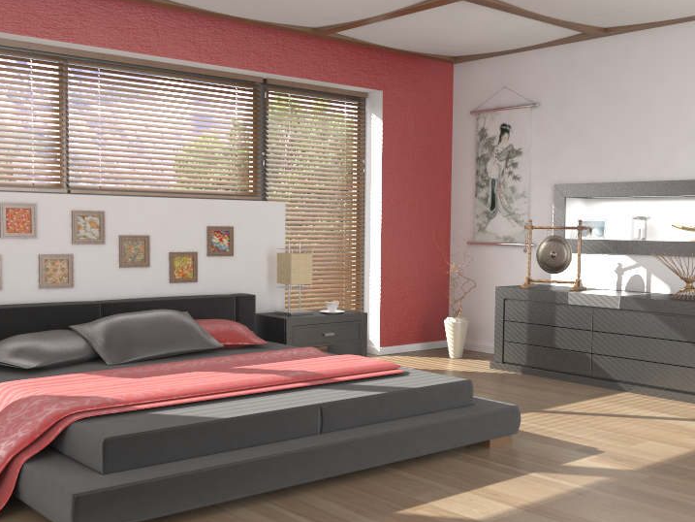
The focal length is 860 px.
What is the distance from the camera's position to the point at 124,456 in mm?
2965

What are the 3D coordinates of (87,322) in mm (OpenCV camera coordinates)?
(-1512, 361, 5072)

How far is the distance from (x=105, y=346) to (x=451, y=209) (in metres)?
3.68

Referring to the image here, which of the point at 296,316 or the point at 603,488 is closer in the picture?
the point at 603,488

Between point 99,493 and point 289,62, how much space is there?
13.6 ft

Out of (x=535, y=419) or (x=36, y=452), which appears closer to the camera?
(x=36, y=452)

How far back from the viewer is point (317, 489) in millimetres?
3362

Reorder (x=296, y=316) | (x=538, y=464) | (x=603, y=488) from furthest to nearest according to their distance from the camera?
(x=296, y=316) → (x=538, y=464) → (x=603, y=488)

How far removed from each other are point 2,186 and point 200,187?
1303 millimetres

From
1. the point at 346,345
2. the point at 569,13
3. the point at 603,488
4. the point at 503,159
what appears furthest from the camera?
the point at 503,159

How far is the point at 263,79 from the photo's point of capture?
6366 mm

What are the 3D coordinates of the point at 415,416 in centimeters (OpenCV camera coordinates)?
(30, 70, 382)

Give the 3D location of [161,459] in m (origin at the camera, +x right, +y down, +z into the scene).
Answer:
(-0.66, 0.70, 3.06)

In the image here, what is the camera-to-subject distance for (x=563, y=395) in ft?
17.3

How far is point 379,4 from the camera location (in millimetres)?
5168

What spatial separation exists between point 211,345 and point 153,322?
348 mm

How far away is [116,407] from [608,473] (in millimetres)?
2034

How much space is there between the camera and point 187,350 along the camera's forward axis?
15.5 ft

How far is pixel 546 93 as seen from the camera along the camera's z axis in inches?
259

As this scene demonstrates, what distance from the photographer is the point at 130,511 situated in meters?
2.82

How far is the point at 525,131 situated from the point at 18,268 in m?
3.84

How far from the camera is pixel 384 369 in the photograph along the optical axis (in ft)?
13.7

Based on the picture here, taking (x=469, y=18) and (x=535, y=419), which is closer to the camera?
(x=535, y=419)
